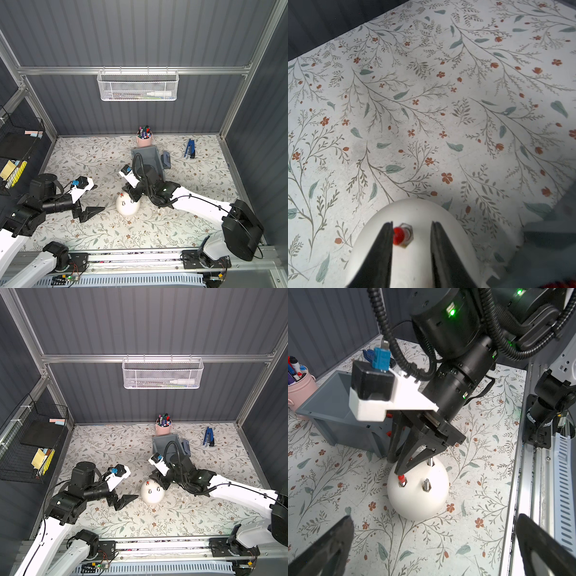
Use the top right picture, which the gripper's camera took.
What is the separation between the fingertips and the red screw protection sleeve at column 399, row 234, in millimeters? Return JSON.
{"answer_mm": 20}
